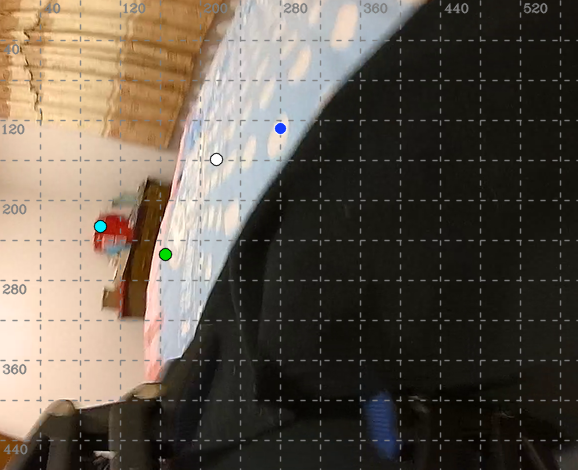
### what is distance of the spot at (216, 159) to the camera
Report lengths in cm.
48.0

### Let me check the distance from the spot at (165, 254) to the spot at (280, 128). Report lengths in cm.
66.9

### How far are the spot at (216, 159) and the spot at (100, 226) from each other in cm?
260.4

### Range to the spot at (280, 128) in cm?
23.5

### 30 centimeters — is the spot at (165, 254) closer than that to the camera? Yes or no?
No

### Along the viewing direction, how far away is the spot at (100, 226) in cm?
249.6

